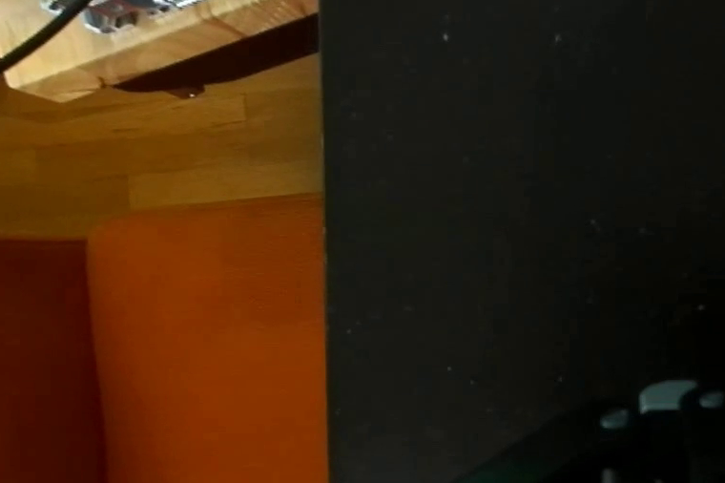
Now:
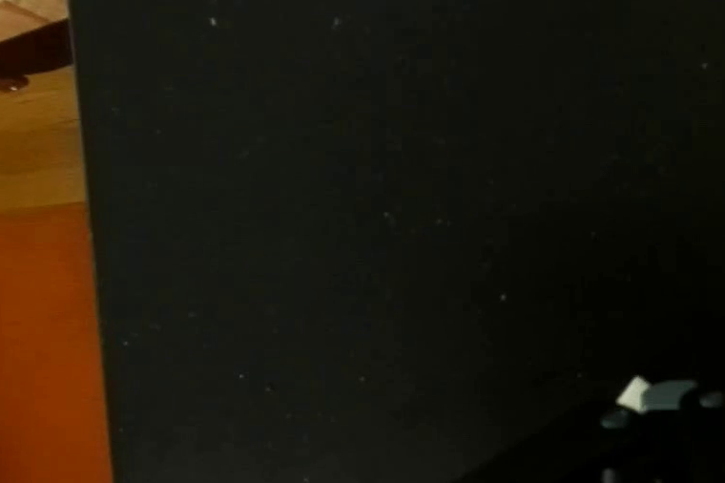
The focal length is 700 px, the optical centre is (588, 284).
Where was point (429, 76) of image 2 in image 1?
[642, 90]
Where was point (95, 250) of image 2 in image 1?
[327, 244]
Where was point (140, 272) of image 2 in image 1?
[365, 266]
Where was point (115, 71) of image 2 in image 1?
[356, 81]
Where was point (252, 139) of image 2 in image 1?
[473, 147]
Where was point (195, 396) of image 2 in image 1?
[405, 385]
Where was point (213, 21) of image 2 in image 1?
[445, 36]
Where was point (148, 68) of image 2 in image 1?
[384, 78]
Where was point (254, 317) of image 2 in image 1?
[463, 314]
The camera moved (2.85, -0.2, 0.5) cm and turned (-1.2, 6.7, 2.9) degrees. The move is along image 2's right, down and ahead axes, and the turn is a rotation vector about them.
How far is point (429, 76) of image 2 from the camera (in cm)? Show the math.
In image 1: (642, 90)
Lens distortion: small
Without the rotation = (642, 90) rotated by (1.2, -6.7, -2.9) degrees = (550, 74)
Disparity in x = 550 - 429 = 121 px
Pixels from centre = 550 - 588 = -38 px
Depth = (focal length × move right - pixels from centre × move ahead) / disparity = (700 × 2.85 - (-38) × 0.5) / 121 = (1995 - (-19)) / 121 = 2014 / 121 = 16.6 cm
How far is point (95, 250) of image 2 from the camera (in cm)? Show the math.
In image 1: (327, 244)
Lens distortion: small
Without the rotation = (327, 244) rotated by (1.2, -6.7, -2.9) degrees = (226, 243)
Disparity in x = 226 - 95 = 131 px
Pixels from centre = 226 - 588 = -362 px
Depth = (focal length × move right - pixels from centre × move ahead) / disparity = (700 × 2.85 - (-362) × 0.5) / 131 = (1995 - (-181)) / 131 = 2176 / 131 = 16.6 cm
